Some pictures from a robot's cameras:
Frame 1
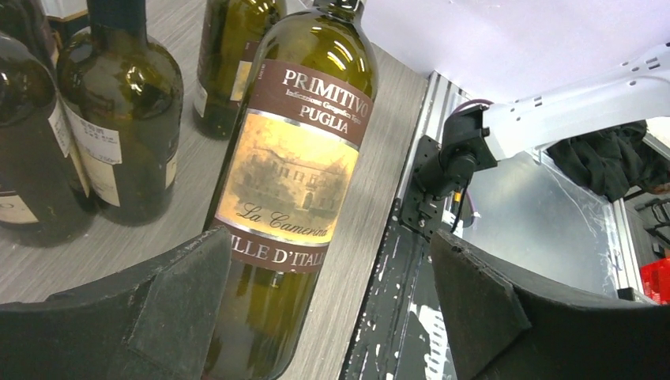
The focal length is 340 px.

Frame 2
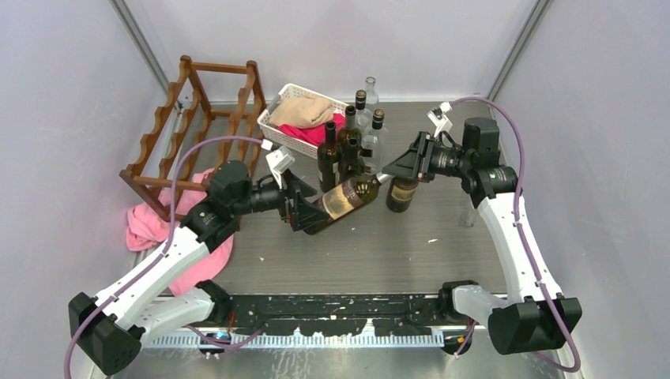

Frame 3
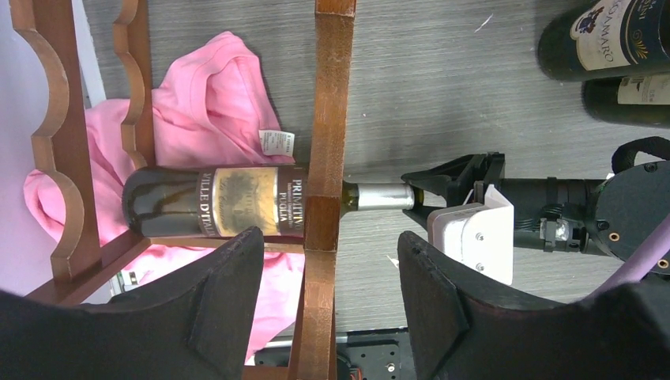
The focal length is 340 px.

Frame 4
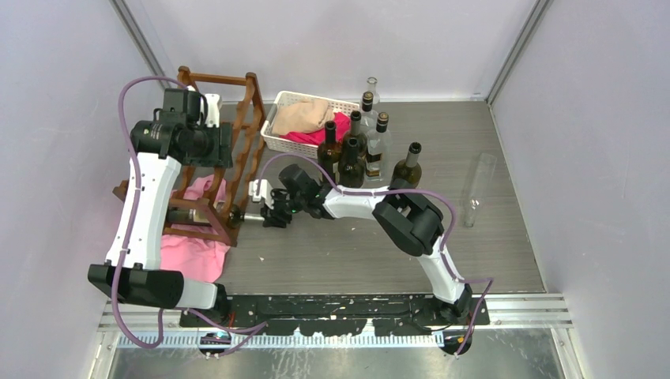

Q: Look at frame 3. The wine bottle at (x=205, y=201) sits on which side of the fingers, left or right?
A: Left, no doubt.
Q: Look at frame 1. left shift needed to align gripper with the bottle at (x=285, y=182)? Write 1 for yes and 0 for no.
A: 1
